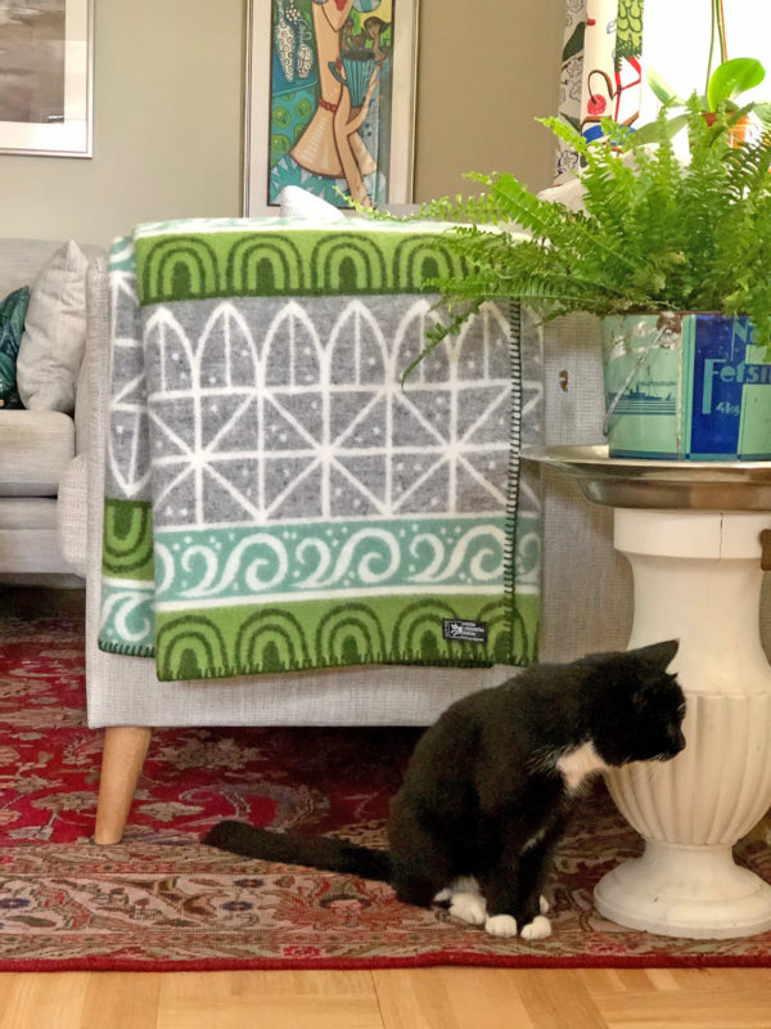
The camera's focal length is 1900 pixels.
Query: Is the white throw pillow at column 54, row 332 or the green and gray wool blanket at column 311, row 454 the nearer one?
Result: the green and gray wool blanket
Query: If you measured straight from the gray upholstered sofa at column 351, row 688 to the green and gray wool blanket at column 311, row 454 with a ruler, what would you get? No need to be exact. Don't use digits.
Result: one foot
